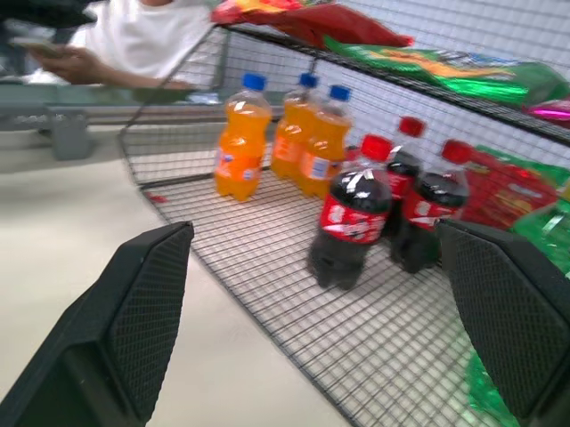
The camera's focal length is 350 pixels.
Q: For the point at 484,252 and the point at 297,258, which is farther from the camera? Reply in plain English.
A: Between the point at 297,258 and the point at 484,252, the one that lies farther from the camera is the point at 297,258.
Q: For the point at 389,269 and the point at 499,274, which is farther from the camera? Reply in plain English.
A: Between the point at 499,274 and the point at 389,269, the one that lies farther from the camera is the point at 389,269.
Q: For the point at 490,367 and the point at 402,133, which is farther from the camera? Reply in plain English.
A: Between the point at 402,133 and the point at 490,367, the one that lies farther from the camera is the point at 402,133.
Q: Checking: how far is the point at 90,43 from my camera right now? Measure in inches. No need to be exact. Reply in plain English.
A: Seen from the camera, the point at 90,43 lies at a depth of 36 in.
